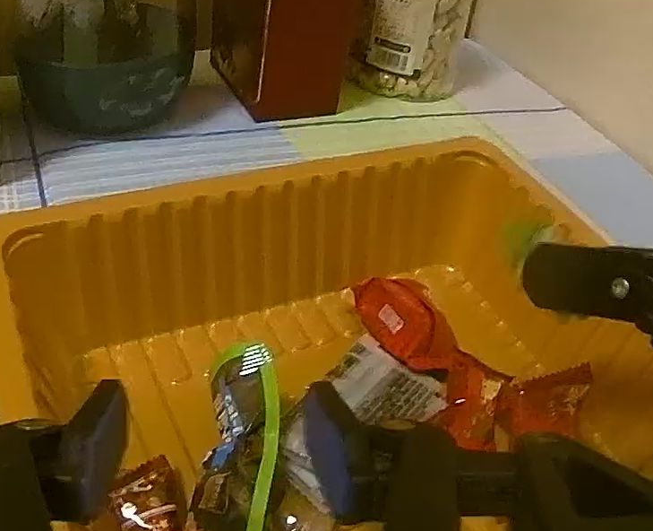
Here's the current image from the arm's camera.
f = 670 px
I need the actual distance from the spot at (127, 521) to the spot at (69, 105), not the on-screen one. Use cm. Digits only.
28
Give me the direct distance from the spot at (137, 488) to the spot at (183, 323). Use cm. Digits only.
10
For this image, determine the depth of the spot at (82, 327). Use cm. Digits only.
28
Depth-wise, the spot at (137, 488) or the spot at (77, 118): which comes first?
spot at (137, 488)
